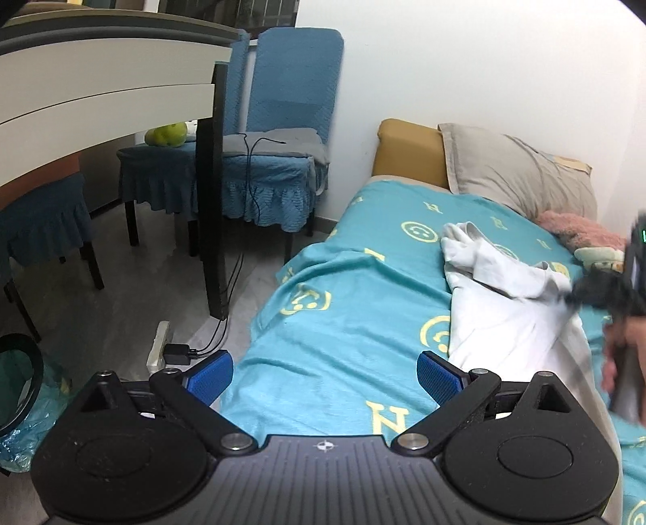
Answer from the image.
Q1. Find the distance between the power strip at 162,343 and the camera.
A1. 66.9 cm.

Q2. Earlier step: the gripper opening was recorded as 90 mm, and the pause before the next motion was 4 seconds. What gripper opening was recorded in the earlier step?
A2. The recorded gripper opening was 90 mm.

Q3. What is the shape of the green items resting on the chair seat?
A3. Rounded, like fruit

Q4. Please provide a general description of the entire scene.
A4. The photograph shows a room with a bed covered in teal bedding printed with yellow smiling faces, on which a pale cloth lies crumpled. To the left are a table and chairs with blue fabric covers, and a cable runs down to the floor. A black gripper with blue pads occupies the foreground, and a hand holding a dark device is visible at the right edge.

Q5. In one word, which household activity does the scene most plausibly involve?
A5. Tidying

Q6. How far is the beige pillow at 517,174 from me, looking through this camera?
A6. 79.6 cm.

